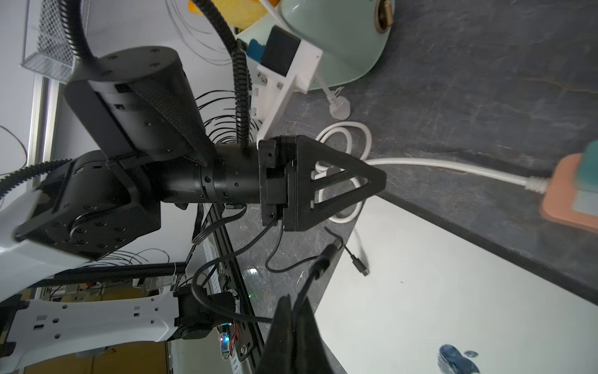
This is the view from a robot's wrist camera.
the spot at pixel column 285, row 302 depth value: 8.6 centimeters
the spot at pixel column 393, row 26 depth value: 32.4 centimeters
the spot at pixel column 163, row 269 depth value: 73.8 centimeters
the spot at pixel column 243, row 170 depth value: 17.8 centimeters
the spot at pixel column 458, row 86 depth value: 24.8 centimeters
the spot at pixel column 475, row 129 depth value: 23.0 centimeters
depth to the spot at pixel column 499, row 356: 18.1 centimeters
